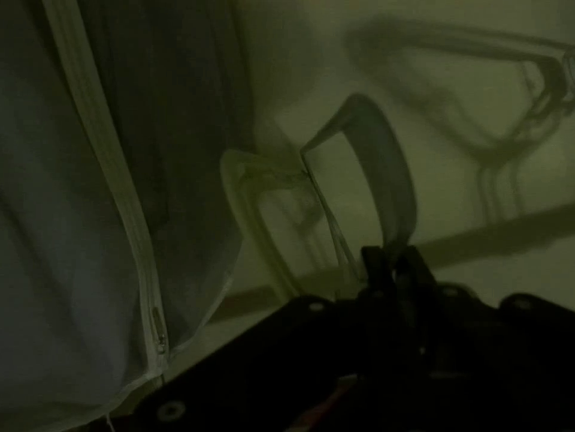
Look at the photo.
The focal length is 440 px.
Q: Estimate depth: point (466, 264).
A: Maybe 0.546 metres.
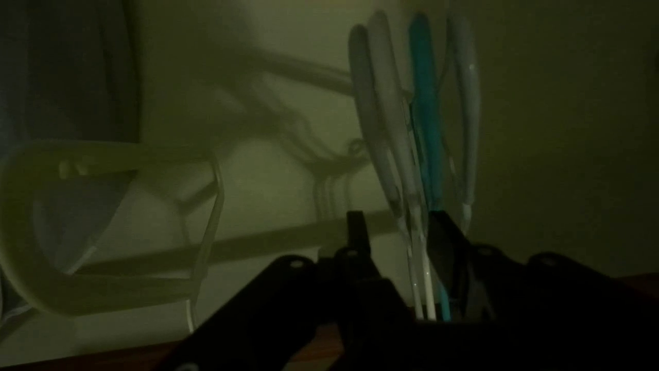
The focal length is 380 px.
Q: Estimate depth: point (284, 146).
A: Maybe 0.565 metres.
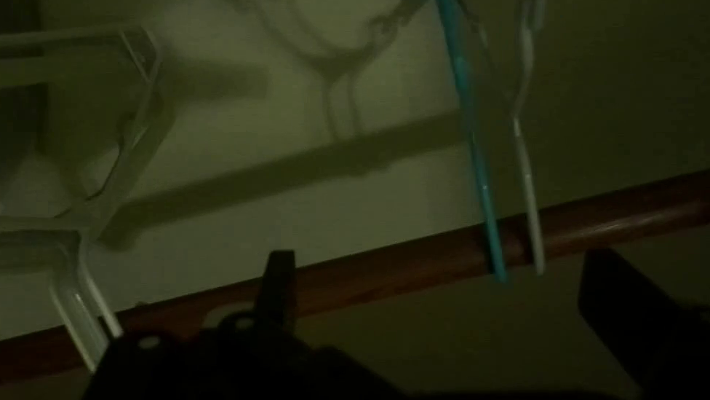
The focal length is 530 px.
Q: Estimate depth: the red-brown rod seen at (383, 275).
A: Maybe 0.341 metres.
